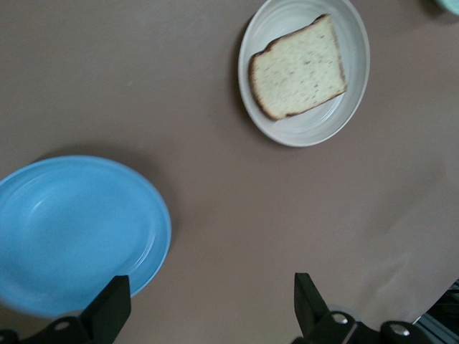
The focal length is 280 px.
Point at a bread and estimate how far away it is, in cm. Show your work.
Pixel: (297, 74)
Edge pixels: (282, 36), (317, 104)
Size in the image = √((317 − 282)² + (104 − 36)²) = 76 px
Real size ≈ 10.2 cm
Distance = focal length × real size ÷ size in the image = 280 × 10.2 ÷ 76 = 37.6 cm
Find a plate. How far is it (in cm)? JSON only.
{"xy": [277, 18], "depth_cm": 34.5}
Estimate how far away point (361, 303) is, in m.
0.576
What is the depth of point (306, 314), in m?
0.124
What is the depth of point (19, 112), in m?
0.282
